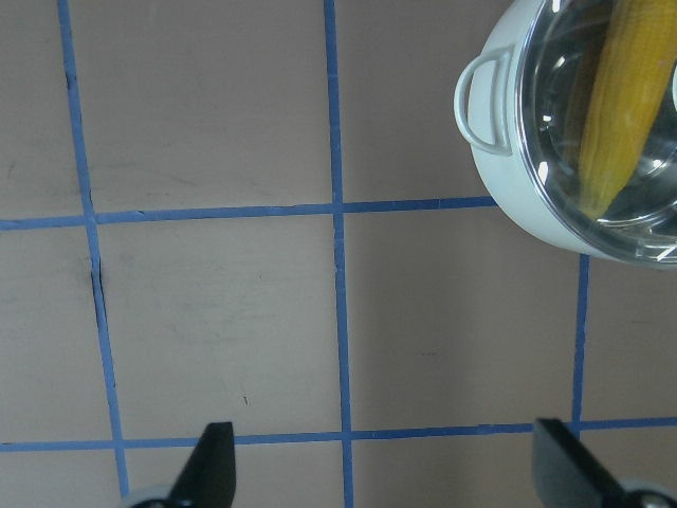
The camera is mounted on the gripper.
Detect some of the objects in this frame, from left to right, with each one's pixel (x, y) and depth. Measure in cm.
1. white pot: [488, 102]; 35.8 cm
2. clear glass lid: [597, 95]; 38.5 cm
3. yellow corn cob: [638, 58]; 36.2 cm

